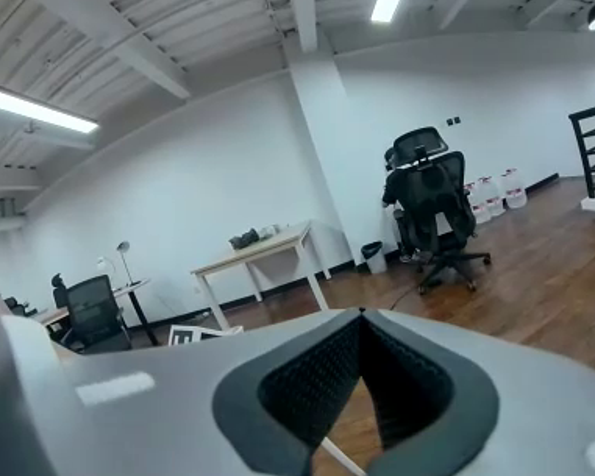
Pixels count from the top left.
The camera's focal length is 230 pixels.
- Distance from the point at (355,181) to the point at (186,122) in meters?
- 2.25 meters
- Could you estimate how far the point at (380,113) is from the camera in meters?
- 2.48 meters
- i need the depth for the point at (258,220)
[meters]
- 2.93 meters
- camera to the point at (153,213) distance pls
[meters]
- 3.06 meters
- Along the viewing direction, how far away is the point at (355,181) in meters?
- 2.51 meters
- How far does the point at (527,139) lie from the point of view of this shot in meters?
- 2.19 meters
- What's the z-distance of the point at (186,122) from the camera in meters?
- 2.78 meters
